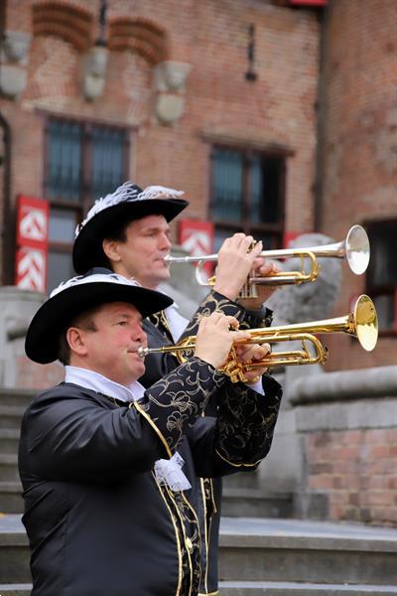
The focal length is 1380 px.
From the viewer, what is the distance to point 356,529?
805 cm

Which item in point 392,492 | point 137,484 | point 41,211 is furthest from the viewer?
point 41,211

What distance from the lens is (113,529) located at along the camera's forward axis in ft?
11.5

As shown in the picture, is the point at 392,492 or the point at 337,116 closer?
the point at 392,492

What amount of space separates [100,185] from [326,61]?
4.00 meters

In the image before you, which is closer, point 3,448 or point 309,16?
point 3,448

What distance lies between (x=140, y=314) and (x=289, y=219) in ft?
49.4

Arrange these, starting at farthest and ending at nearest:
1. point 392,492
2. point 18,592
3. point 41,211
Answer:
point 41,211 > point 392,492 > point 18,592

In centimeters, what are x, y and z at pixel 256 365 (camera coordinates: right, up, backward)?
(16, -19, -389)

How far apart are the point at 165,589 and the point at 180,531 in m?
0.17

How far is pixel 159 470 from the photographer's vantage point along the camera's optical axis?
3768mm

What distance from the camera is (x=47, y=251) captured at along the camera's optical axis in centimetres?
1667

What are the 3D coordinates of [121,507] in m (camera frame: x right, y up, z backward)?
(-0.20, -0.53, -3.53)

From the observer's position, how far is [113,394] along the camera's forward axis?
3.74 m

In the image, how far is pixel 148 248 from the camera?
14.8 ft

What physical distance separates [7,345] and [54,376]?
531mm

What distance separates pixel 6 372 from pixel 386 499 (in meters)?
5.52

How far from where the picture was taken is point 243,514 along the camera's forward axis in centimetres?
873

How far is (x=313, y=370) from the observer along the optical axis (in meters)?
9.51

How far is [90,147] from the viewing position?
17406 mm

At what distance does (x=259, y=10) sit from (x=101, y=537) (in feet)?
52.9

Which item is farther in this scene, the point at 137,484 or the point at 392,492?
the point at 392,492

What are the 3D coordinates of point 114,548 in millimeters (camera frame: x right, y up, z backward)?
(-211, -629, -3477)
